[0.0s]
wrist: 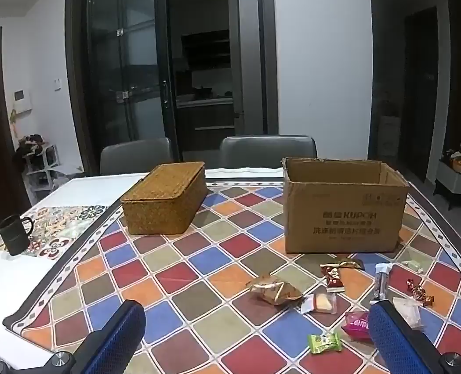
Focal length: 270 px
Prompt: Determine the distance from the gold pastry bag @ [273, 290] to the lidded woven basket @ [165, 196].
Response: 325mm

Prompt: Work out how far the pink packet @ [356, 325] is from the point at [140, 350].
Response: 309mm

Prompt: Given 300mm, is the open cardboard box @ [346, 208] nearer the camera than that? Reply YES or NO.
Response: NO

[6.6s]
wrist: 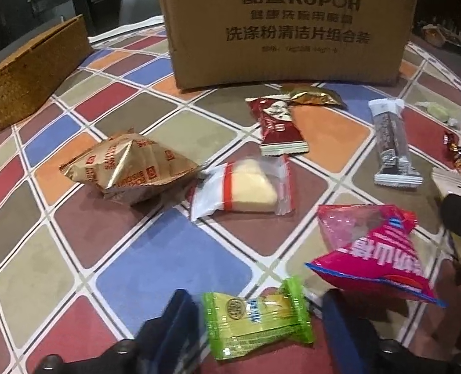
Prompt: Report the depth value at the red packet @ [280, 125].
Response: 176mm

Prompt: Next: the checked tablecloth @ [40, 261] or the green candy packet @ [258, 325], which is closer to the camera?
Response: the green candy packet

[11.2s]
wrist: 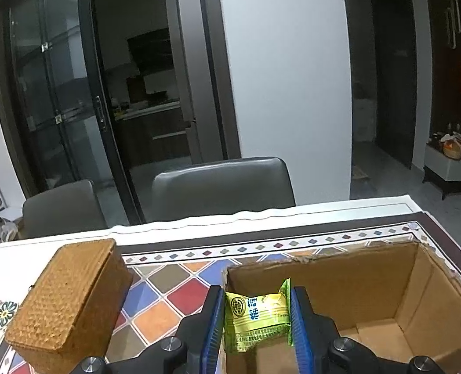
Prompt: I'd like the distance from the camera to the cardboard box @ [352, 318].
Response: 300mm

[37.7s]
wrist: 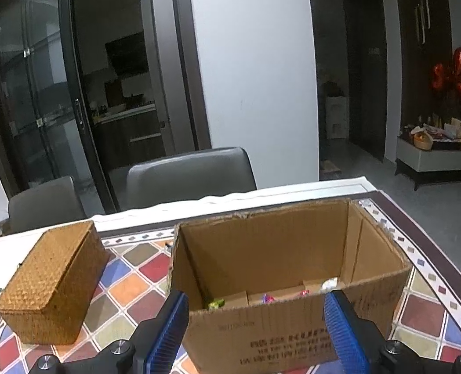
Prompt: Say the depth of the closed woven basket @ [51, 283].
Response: 347mm

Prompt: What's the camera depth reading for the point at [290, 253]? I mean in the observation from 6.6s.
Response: 132mm

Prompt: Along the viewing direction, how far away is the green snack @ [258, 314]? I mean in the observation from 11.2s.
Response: 105mm

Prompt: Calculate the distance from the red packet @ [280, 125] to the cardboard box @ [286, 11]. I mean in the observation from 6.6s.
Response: 112mm

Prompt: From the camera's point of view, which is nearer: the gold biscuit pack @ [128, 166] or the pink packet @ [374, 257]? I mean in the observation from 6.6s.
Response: the pink packet

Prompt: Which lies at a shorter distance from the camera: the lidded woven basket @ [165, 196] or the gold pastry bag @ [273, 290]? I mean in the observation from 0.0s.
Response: the gold pastry bag

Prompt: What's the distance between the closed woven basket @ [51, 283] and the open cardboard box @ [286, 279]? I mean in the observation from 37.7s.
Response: 379mm

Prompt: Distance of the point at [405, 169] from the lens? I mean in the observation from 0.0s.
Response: 2920mm

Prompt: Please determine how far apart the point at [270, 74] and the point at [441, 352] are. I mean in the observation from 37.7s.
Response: 1327mm

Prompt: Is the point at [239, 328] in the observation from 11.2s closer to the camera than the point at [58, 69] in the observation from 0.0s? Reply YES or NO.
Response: YES

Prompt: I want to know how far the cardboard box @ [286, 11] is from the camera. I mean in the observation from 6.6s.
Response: 191mm

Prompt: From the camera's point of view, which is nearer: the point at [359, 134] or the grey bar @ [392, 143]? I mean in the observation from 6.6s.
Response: the grey bar @ [392, 143]

